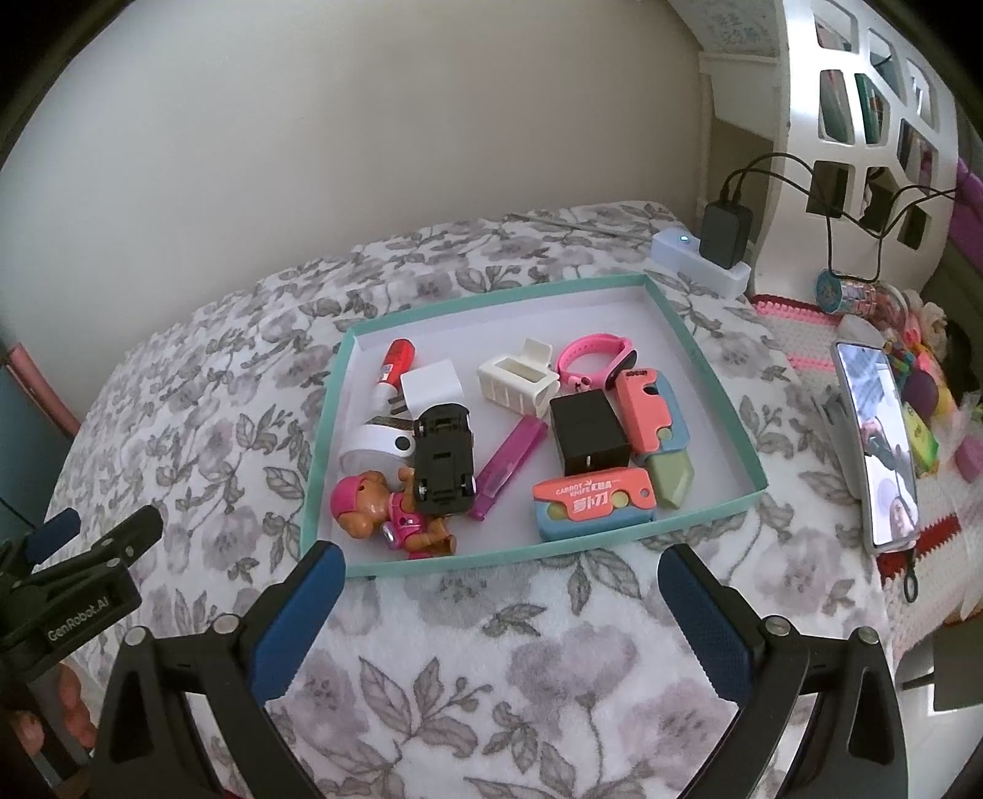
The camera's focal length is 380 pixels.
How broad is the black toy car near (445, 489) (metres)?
0.035 metres
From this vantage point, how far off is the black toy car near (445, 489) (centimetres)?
20.2 centimetres
